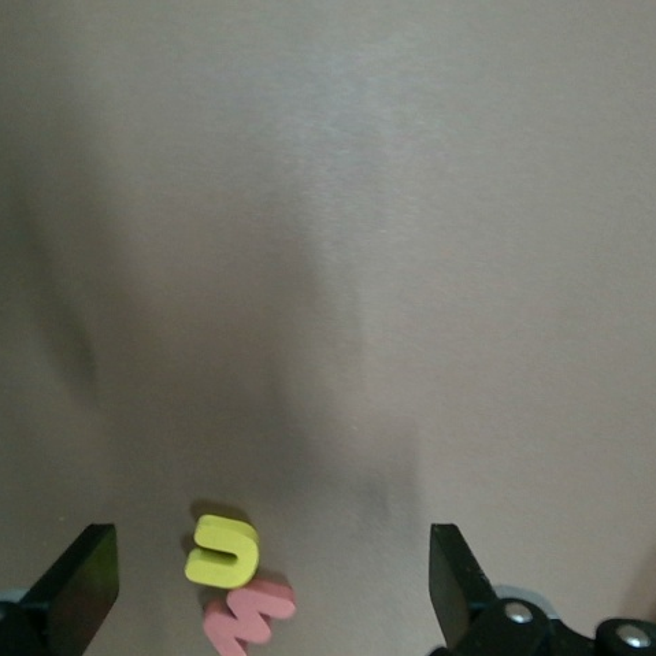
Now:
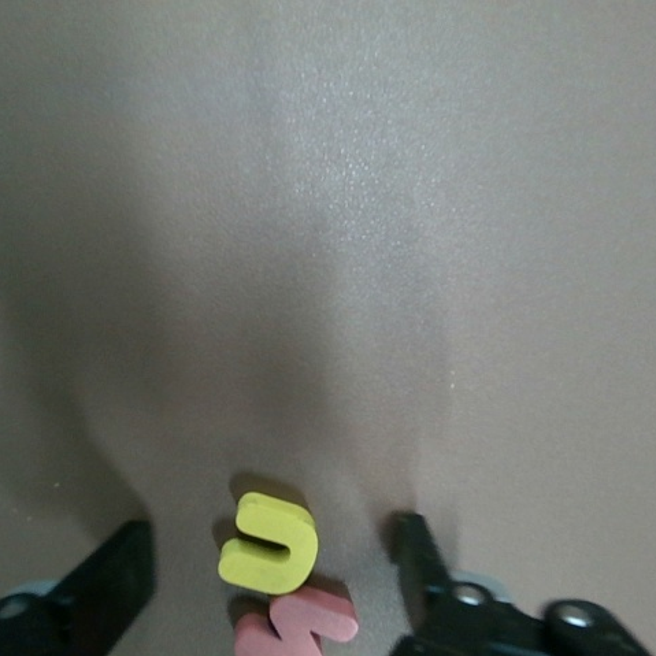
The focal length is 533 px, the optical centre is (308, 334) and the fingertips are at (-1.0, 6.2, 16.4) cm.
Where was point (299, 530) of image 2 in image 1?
[244, 542]
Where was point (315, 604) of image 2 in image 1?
[261, 592]
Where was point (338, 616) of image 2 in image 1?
[280, 600]
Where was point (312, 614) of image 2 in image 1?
[260, 599]
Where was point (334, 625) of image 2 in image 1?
[277, 606]
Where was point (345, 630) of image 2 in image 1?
[286, 610]
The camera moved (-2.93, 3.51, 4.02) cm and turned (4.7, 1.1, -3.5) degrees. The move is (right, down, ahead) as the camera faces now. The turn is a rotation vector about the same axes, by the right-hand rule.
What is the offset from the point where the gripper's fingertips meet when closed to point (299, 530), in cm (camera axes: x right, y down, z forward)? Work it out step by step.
Match in image 1: (244, 542)
Lens distortion: small
With the camera's turn undone = (244, 542) rotated by (-4.7, -1.1, 3.5) degrees = (217, 590)
Disparity in x = 217 − 299 = -82 px
Pixels from centre = 217 − 308 = -91 px
Depth = (focal length × move right − pixels from centre × move ahead) / disparity = (533 × (-2.93) − (-91) × 4.02) / (-82) = (-1561.69 − (-365.82)) / (-82) = -1195.87 / (-82) = 14.6 cm
Right of the camera = (x − centre x) × depth / focal length = (299 − 308) × 14.6 / 533 = -0.2 cm
Down from the camera = (y − centre y) × depth / focal length = (530 − 334) × 14.6 / 533 = 5.4 cm
From the fingertips = (right, down, depth) − fingertips = (-0.2, 5.4, 14.6) − (-1.0, 6.2, 16.4) = (0.8, -0.8, -1.8) cm
Between the fingers? maybe
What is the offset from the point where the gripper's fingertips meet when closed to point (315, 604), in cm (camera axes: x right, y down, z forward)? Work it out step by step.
Match in image 1: (261, 592)
Lens distortion: small
With the camera's turn undone = (261, 592) rotated by (-4.7, -1.1, 3.5) degrees = (231, 645)
Disparity in x = 231 − 315 = -84 px
Pixels from centre = 231 − 308 = -77 px
Depth = (focal length × move right − pixels from centre × move ahead) / disparity = (533 × (-2.93) − (-77) × 4.02) / (-84) = (-1561.69 − (-309.54)) / (-84) = -1252.15 / (-84) = 14.9 cm
Right of the camera = (x − centre x) × depth / focal length = (315 − 308) × 14.9 / 533 = 0.2 cm
Down from the camera = (y − centre y) × depth / focal length = (604 − 334) × 14.9 / 533 = 7.5 cm
From the fingertips = (right, down, depth) − fingertips = (0.2, 7.5, 14.9) − (-1.0, 6.2, 16.4) = (1.2, 1.3, -1.5) cm
Between the fingers? maybe
